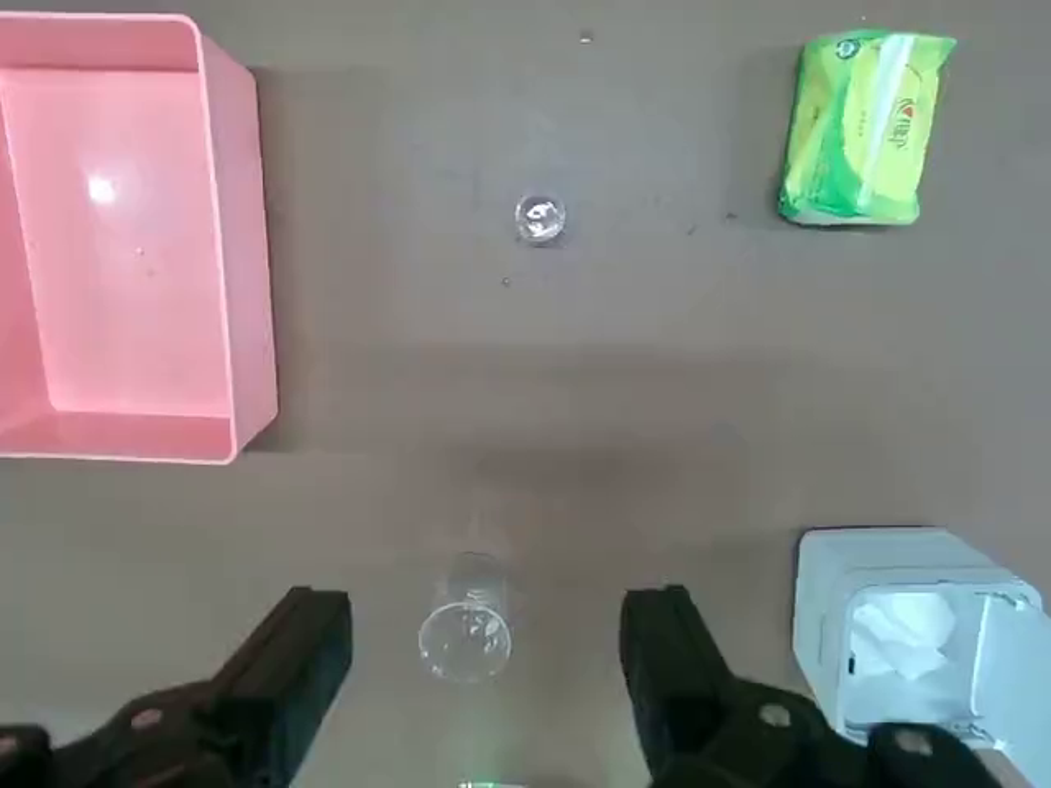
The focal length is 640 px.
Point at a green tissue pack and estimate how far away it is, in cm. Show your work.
Position in the image: (866, 97)
Edge pixels: (793, 118), (928, 139)
Apparent size = √((928 − 793)² + (139 − 118)²) = 137 px
Physical size ≈ 9.6 cm
Distance from the camera = focal length × physical size ÷ apparent size = 640 × 9.6 ÷ 137 = 44.8 cm
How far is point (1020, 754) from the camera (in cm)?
48.7
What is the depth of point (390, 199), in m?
0.54
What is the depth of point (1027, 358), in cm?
55.3
